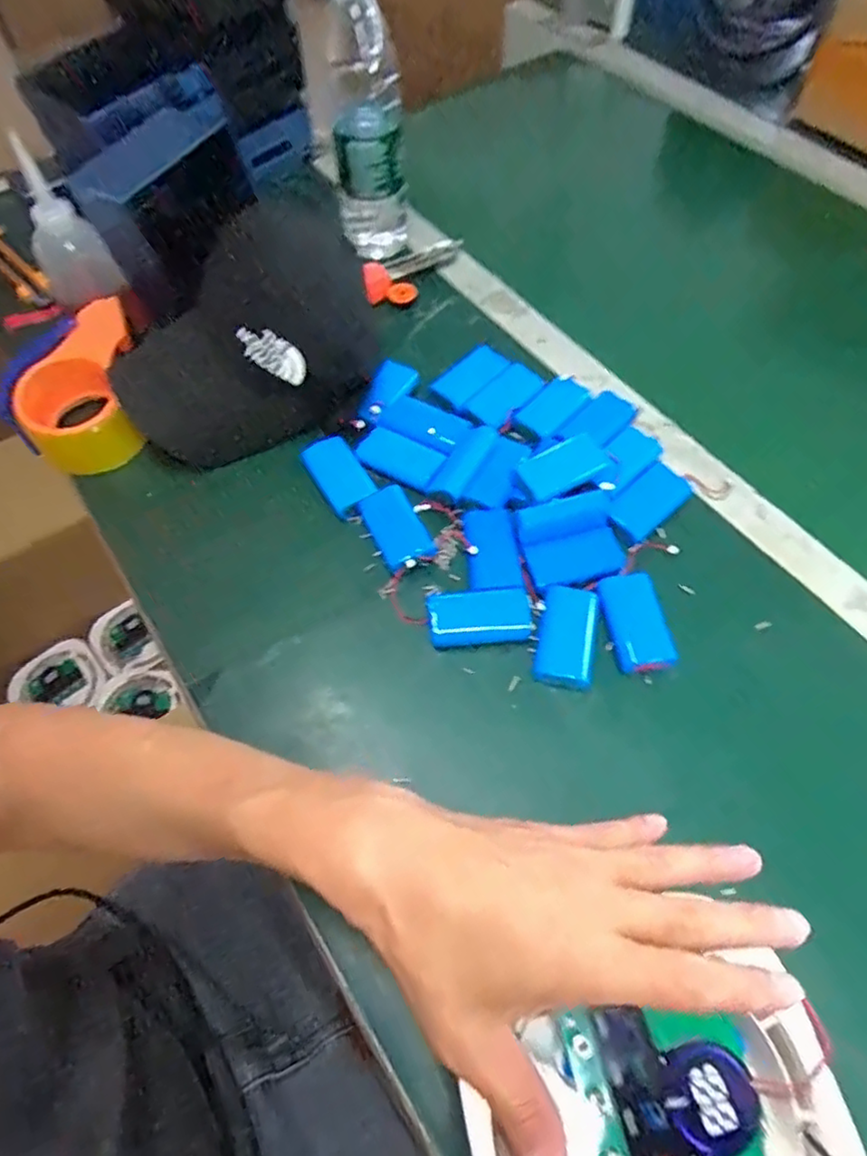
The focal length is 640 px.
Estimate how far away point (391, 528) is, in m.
0.465
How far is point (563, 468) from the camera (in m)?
0.483
